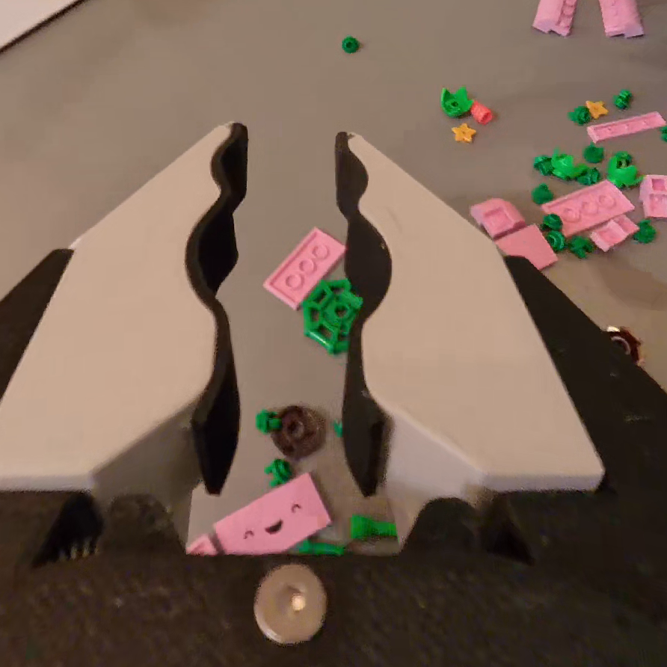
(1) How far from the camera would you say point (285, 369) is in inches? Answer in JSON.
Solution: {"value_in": 8.6}
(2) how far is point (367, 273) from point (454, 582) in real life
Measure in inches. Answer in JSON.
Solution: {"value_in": 2.3}
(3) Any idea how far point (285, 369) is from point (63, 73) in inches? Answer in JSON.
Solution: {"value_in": 7.6}
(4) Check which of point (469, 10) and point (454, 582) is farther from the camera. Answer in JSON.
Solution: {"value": "point (469, 10)"}
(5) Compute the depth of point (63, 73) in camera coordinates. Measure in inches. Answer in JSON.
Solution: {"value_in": 10.8}
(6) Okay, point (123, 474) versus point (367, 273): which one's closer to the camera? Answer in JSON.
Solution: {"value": "point (123, 474)"}
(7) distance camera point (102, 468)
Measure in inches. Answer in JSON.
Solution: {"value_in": 2.7}
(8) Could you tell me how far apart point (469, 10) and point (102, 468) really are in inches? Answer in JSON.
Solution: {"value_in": 11.8}
